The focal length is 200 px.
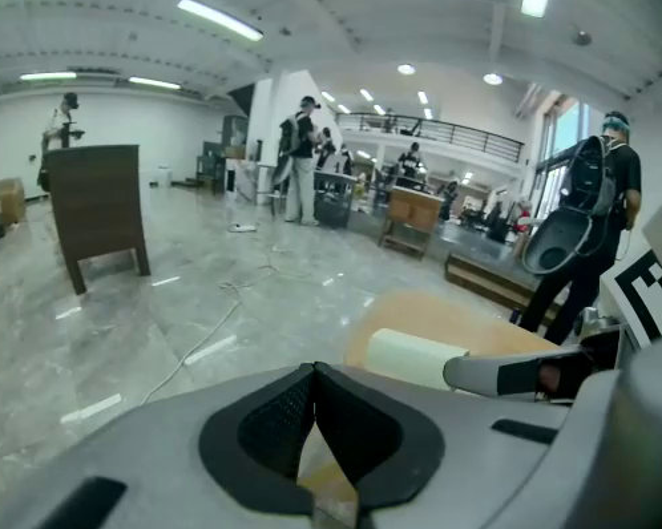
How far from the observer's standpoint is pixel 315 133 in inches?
88.86

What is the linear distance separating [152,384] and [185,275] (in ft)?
2.41

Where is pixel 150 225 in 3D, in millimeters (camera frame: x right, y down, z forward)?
(-1852, -416, 1603)

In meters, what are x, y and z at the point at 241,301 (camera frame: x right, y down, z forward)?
(-0.467, 0.194, 0.983)

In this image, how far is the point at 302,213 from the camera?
2743mm

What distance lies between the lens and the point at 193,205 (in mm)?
2665

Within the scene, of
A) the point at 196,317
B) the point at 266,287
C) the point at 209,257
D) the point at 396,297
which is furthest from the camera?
the point at 209,257

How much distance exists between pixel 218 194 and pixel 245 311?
393.3cm

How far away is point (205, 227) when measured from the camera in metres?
1.85

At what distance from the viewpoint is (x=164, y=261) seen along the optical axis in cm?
110.7

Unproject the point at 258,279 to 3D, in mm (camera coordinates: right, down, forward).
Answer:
(-453, 97, 1211)

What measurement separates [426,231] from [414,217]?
0.31 metres

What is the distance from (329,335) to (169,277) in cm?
98.1

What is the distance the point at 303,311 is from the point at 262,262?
596 millimetres

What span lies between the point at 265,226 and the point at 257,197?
5.524ft

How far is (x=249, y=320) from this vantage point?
867 millimetres

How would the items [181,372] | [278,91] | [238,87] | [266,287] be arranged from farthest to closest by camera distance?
[238,87], [278,91], [266,287], [181,372]

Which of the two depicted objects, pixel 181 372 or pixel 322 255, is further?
pixel 322 255

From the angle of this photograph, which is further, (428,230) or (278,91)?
(278,91)

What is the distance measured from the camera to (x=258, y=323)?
869 mm

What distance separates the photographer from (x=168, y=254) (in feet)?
3.93

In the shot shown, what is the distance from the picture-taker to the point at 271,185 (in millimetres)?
3598

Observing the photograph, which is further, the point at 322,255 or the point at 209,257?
the point at 322,255
